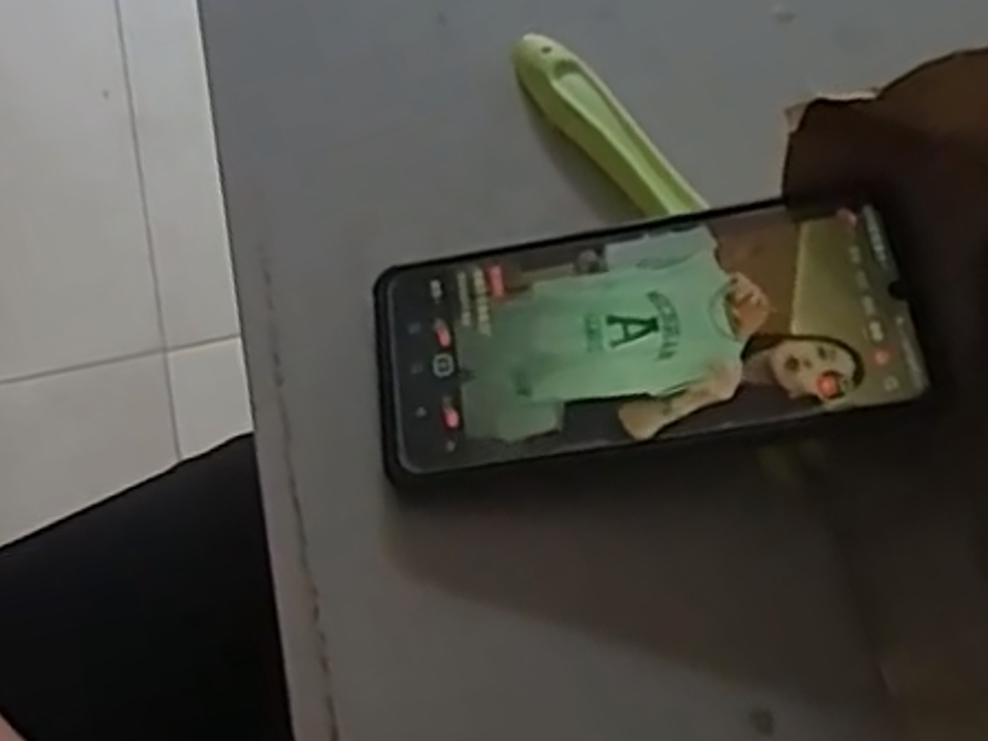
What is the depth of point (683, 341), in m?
0.41
